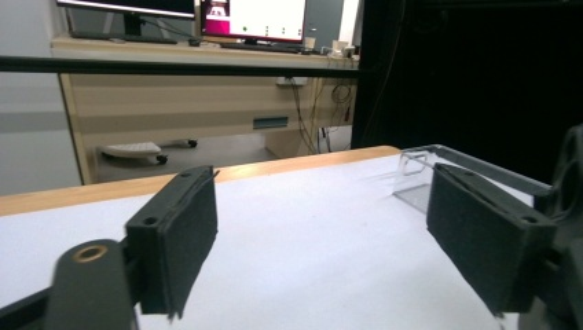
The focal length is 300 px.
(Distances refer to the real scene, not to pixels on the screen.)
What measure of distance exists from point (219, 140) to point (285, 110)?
2.938ft

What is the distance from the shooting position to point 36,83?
1.09 m

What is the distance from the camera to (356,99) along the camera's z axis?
1.55m

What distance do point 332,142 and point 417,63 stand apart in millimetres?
674

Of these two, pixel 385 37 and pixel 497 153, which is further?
pixel 385 37

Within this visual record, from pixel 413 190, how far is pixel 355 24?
14.398 feet

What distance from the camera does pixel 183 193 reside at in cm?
7.7

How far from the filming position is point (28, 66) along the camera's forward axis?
82.8 cm

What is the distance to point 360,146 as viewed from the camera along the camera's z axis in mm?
1642

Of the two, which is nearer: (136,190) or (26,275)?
(26,275)

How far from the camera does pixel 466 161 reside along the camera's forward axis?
451 millimetres

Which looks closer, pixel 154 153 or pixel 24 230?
pixel 24 230

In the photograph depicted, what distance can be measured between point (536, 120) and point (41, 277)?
1408 millimetres

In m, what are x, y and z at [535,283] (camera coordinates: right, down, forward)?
(0.057, 0.028, 0.069)

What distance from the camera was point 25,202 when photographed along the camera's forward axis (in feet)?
1.31

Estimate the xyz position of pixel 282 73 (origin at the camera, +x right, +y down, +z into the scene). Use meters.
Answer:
(-0.040, -0.379, 1.235)

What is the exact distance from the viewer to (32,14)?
1.00m

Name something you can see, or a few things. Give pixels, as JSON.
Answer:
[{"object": "clear tray", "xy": [420, 171]}]
